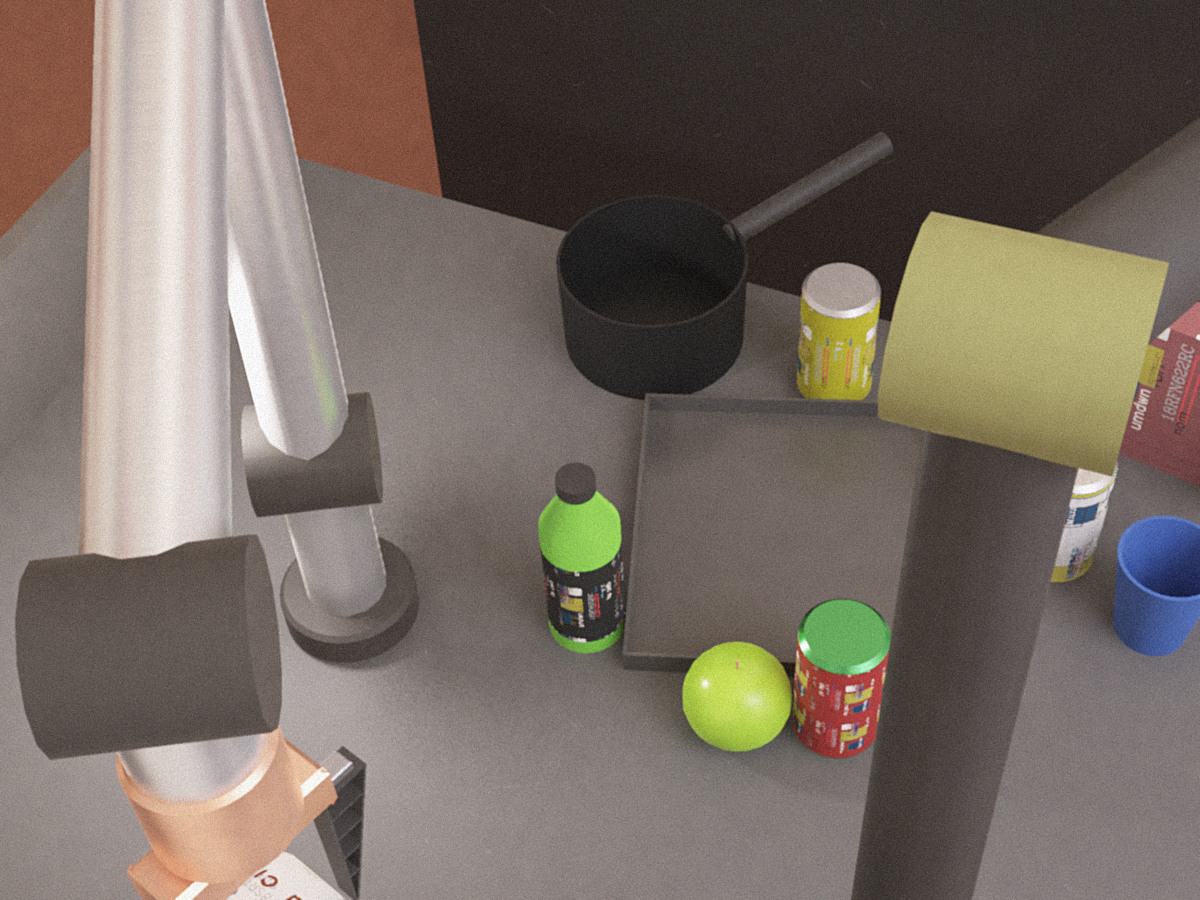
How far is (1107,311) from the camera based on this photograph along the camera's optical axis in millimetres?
569

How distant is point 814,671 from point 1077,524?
10.40 inches

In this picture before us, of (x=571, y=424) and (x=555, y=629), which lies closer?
(x=555, y=629)

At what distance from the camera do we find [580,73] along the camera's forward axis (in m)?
2.06

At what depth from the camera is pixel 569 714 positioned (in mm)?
1392

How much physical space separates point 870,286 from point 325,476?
507 millimetres

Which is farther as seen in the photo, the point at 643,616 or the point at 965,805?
the point at 643,616

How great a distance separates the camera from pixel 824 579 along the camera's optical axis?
4.794 feet

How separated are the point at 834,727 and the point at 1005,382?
77.7 cm

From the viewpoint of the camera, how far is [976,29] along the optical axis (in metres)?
1.79

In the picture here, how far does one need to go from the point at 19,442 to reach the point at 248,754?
917mm

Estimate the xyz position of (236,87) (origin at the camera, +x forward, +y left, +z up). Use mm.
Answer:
(1067, 217, 216)

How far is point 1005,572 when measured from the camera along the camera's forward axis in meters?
0.65

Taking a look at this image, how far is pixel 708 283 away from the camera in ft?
5.54

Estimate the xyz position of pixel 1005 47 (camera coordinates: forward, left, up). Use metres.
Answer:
(1.794, -0.406, 0.403)

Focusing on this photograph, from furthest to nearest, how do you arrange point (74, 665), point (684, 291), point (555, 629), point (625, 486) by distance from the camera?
point (684, 291) → point (625, 486) → point (555, 629) → point (74, 665)

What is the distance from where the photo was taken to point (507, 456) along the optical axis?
1.57 metres
